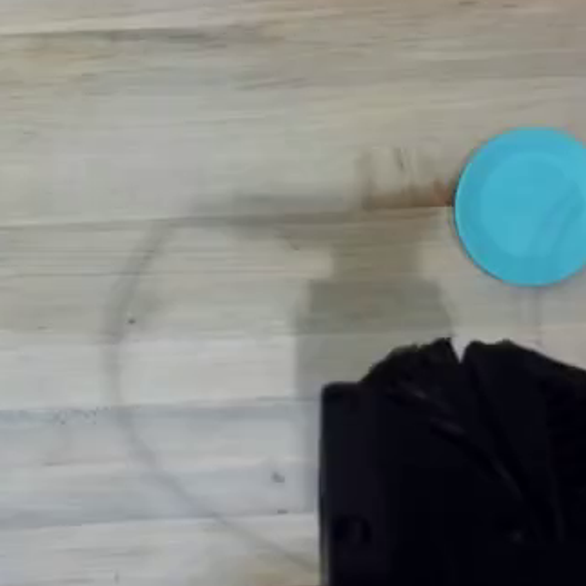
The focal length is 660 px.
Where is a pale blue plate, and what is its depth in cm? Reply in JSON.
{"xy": [534, 195], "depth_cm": 48.7}
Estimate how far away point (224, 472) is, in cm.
50.4
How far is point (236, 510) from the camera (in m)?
0.506
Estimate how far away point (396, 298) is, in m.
0.496
